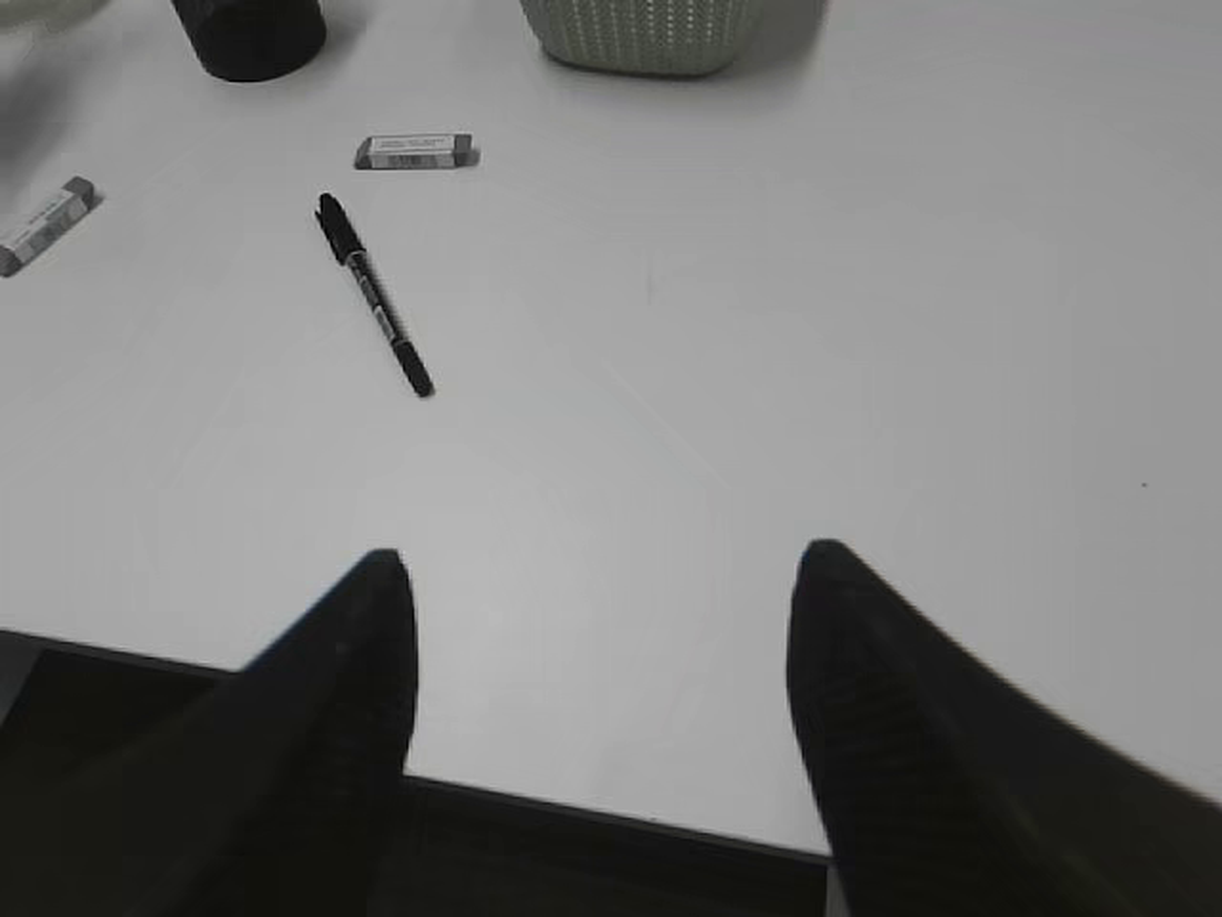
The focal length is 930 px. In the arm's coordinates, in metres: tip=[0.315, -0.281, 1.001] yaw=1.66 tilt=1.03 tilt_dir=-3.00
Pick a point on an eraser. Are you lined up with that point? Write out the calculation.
Eraser: pixel (409, 151)
Spot straight below the gripper: (662, 888)
Gap right in the image: about -0.113 m
Gap up in the image: about 0.349 m
Image right, in the arm's axes = (cos(yaw), sin(yaw)) = (cos(1.66), sin(1.66)) = (-0.089, 0.996)
Image up, in the arm's axes = (-sin(yaw), cos(yaw)) = (-0.996, -0.089)
Move = gap right * image right + gap up * image up = -0.113 * (-0.089, 0.996) + 0.349 * (-0.996, -0.089) = (-0.338, -0.144) m
Target = tip + move = (0.315, -0.281) + (-0.338, -0.144) = (-0.023, -0.425) m
Length of the move = sqrt((-0.338)^2 + (-0.144)^2) = 0.367 m
Lined up (within 0.02 m)? 0.367 >= 0.02, so no
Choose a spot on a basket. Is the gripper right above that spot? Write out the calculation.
Basket: pixel (631, 37)
Spot straight below the gripper: (662, 888)
Gap right in the image: about 0.005 m (measured parallel to the ground, though from here the point appears left of the landing spot)
Gap up in the image: about 0.405 m
Image right, in the arm's axes = (cos(yaw), sin(yaw)) = (cos(1.66), sin(1.66)) = (-0.089, 0.996)
Image up, in the arm's axes = (-sin(yaw), cos(yaw)) = (-0.996, -0.089)
Move = gap right * image right + gap up * image up = 0.005 * (-0.089, 0.996) + 0.405 * (-0.996, -0.089) = (-0.404, -0.031) m
Target = tip + move = (0.315, -0.281) + (-0.404, -0.031) = (-0.089, -0.312) m
Length of the move = sqrt((-0.404)^2 + (-0.031)^2) = 0.405 m
Lined up (within 0.02 m)? 0.405 >= 0.02, so no
